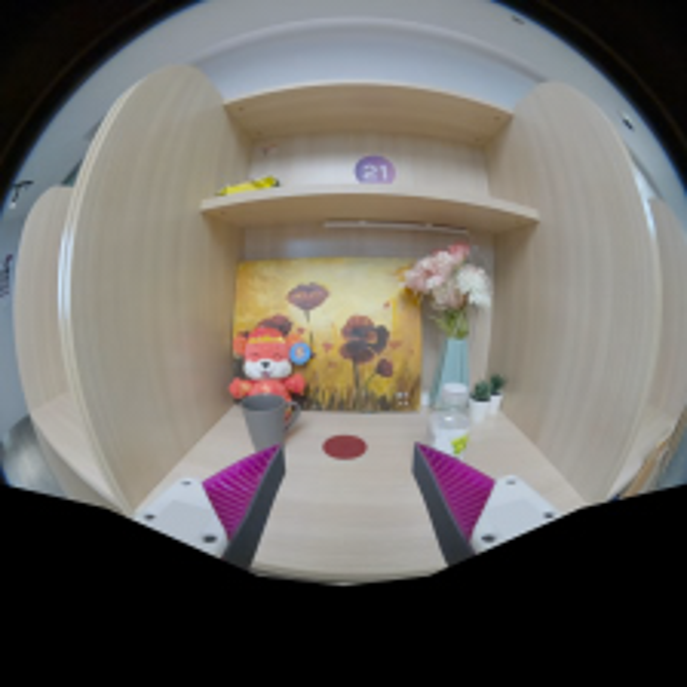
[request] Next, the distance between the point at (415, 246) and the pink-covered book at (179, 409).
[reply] Not visible
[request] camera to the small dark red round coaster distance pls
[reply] 51.3 centimetres
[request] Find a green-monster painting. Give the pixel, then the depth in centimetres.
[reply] Not visible
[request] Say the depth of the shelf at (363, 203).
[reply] 52.2 centimetres
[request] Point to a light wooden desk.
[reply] (345, 529)
